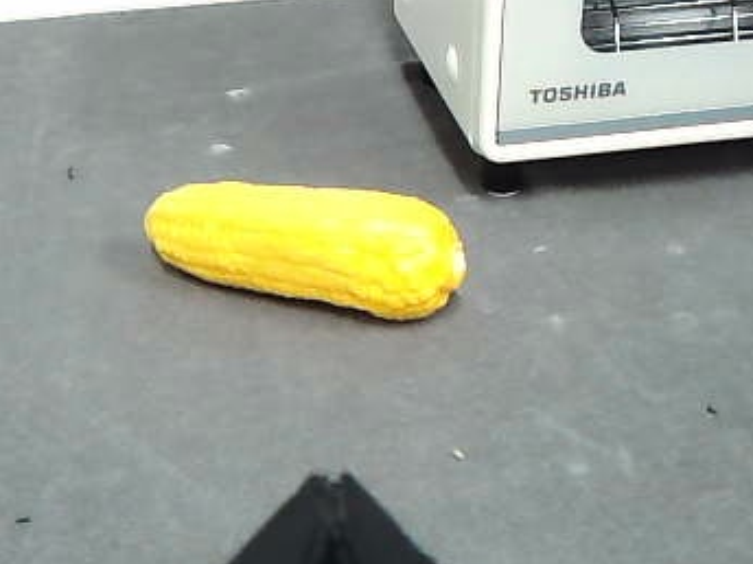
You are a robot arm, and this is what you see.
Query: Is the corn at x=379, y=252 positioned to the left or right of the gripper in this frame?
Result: right
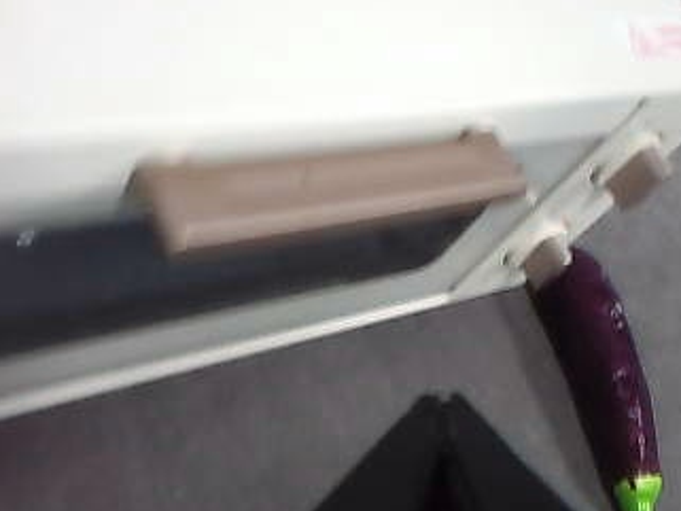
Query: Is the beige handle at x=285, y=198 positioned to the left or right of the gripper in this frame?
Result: left
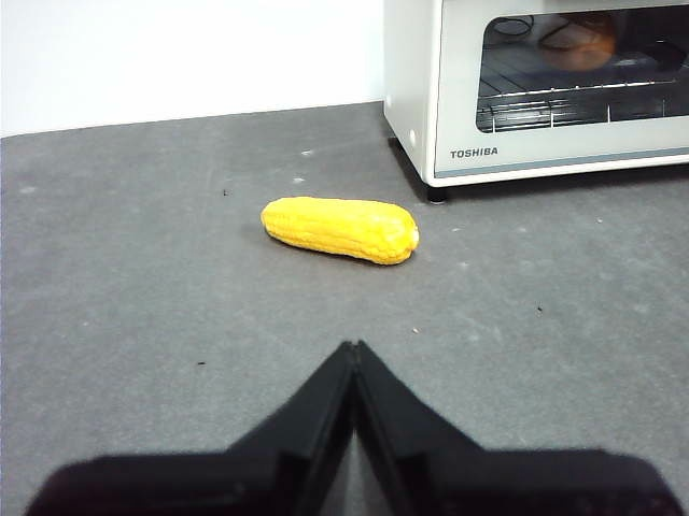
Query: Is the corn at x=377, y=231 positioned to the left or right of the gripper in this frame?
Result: right
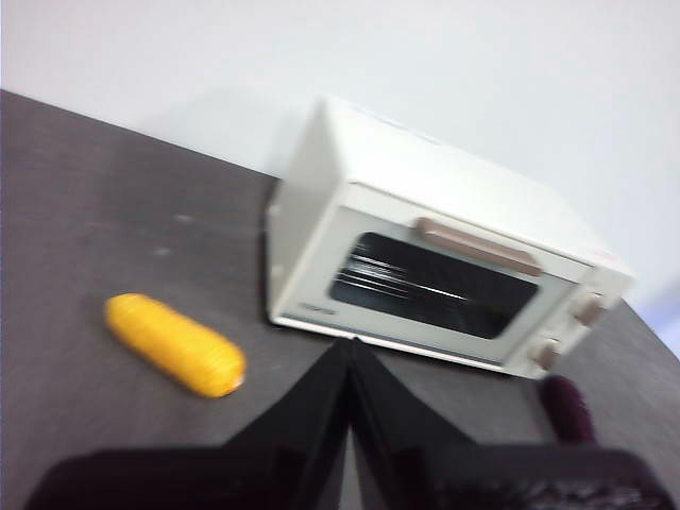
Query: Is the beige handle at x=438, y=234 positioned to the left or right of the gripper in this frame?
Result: right
